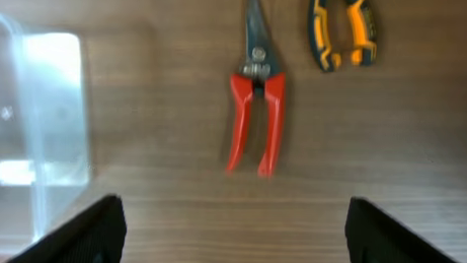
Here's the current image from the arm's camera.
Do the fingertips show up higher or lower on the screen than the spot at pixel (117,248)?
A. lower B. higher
B
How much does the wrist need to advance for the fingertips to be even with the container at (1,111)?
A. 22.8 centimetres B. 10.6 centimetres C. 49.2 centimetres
A
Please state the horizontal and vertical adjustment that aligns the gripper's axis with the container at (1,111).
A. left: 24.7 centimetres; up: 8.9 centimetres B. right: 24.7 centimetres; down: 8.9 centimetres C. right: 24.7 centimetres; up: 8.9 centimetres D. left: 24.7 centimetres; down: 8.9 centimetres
D
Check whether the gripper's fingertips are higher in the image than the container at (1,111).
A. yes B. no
B
